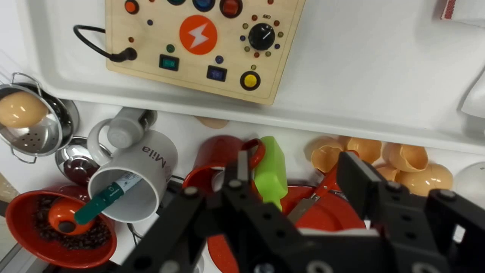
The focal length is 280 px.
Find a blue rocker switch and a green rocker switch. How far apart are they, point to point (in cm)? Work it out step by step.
Blue rocker switch: pixel (216, 73), depth ≈ 30.4 cm
Green rocker switch: pixel (168, 62), depth ≈ 30.2 cm
Gap in the image plane ≈ 5.3 cm
Depth gap = 30.4 - 30.2 = 0.2 cm
Total distance = sqrt(gap in the image plane^2 + depth gap^2) = sqrt(5.3^2 + 0.2^2) = 5.3 cm
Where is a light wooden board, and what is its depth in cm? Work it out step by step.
Location: (230, 43)
Opposite edges: (98, 52), (289, 52)
Span in the image = 289 - 98 = 191 px
True span ≈ 18.6 cm
Depth = focal length * true span / span in the image = 280 * 18.6 / 191 = 27.3 cm
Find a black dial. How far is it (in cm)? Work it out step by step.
Location: (261, 36)
Opposite edges: (248, 36), (275, 36)
Span in the image = 275 - 248 = 27 px
True span ≈ 2.7 cm
Depth = focal length * true span / span in the image = 280 * 2.7 / 27 = 28.0 cm
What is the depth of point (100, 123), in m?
0.337
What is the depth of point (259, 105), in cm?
35.0
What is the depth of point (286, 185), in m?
0.318
